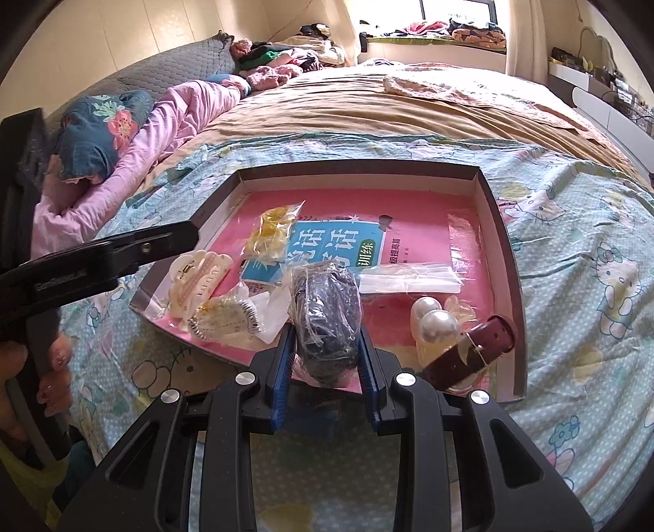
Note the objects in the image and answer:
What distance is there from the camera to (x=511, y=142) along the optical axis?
28.7 cm

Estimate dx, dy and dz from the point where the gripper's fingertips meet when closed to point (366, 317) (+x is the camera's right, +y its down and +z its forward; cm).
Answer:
(2.8, -0.3, 4.5)

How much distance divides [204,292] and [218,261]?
30 millimetres

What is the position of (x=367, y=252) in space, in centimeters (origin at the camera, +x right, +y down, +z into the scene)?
(3.6, -1.5, 20.9)

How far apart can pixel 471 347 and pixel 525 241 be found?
0.573 feet

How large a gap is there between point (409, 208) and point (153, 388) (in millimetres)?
297

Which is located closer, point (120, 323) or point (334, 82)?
point (120, 323)

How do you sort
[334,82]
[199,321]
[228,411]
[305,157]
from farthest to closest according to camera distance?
[334,82], [305,157], [199,321], [228,411]

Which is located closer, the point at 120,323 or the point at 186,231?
the point at 186,231

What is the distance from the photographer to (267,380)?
78 millimetres

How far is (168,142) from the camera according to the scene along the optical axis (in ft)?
2.167

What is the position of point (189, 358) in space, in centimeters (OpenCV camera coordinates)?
(-11.4, 7.5, 18.0)

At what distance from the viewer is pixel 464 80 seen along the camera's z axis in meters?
0.666

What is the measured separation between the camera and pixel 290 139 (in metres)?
0.451

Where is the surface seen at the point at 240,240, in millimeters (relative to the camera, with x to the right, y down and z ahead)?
(-91, -32, 261)

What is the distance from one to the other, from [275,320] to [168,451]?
4.85 inches

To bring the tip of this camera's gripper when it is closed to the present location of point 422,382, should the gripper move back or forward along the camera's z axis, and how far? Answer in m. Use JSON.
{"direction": "back", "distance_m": 0.057}

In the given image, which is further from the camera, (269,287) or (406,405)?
(269,287)

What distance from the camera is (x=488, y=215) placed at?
0.617 feet

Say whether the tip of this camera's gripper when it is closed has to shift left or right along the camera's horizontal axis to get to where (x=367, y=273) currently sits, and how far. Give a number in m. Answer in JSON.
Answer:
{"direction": "right", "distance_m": 0.029}

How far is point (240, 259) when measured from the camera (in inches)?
9.46

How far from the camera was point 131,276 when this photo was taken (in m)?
0.279

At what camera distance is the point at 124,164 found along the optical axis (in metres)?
0.478

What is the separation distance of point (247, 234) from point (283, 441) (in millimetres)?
207

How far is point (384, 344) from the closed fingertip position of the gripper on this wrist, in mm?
50

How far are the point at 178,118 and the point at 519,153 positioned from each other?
99.5 cm

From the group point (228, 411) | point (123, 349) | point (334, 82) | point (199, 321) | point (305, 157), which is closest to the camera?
point (228, 411)
